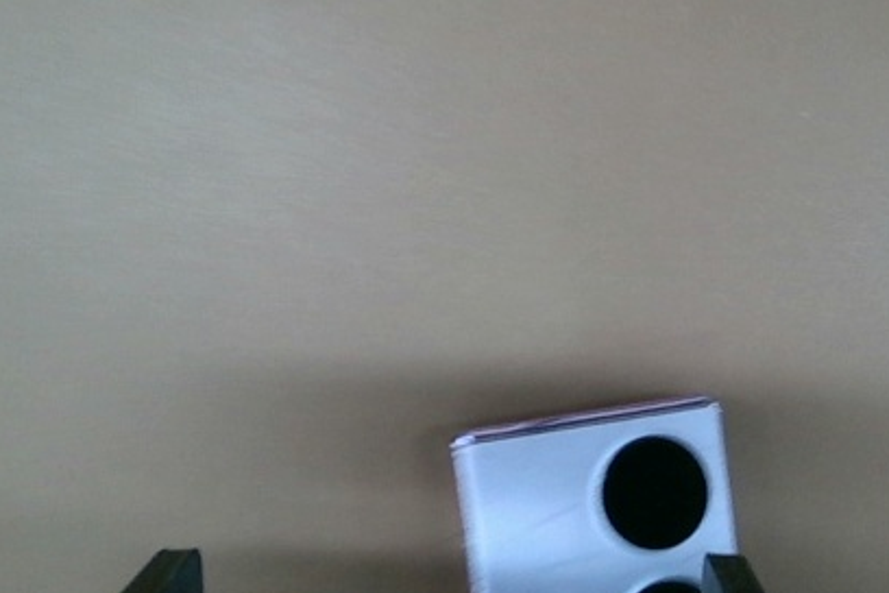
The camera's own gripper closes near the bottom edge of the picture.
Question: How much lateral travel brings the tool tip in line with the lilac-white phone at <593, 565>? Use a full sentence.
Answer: The left-right offset of the lilac-white phone at <593, 565> with respect to the end effector is 3.0 centimeters to the right.

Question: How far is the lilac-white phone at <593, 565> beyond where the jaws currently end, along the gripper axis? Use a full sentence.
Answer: Along the tool axis, the lilac-white phone at <593, 565> sits beyond the tool tip by 3.0 centimeters.

